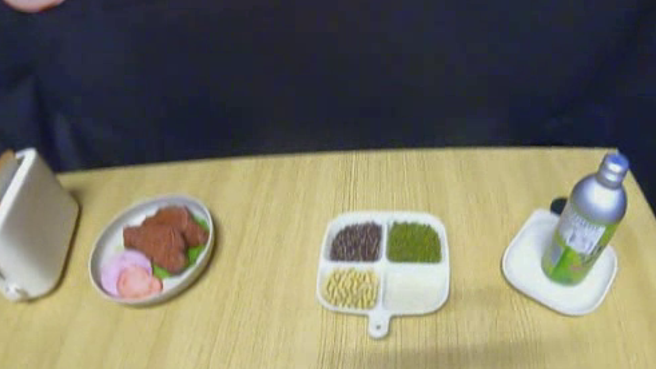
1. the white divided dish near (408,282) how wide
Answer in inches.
5.9
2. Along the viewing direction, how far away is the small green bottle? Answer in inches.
13.4
